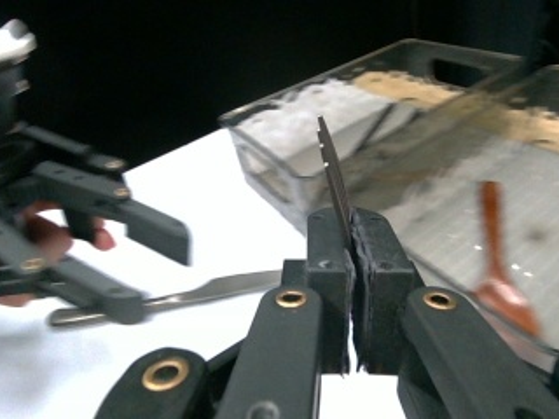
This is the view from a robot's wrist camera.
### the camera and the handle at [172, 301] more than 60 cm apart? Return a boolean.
False

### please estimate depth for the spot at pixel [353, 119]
About 46.8 cm from the camera.

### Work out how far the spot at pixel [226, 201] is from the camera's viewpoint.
About 40.6 cm from the camera.

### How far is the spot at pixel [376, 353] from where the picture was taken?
Somewhere near 7.7 cm.

